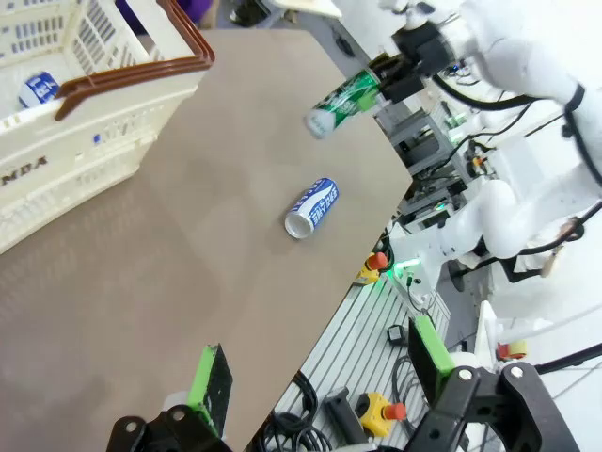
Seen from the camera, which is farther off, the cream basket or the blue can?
The blue can.
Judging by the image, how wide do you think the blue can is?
5.0 cm.
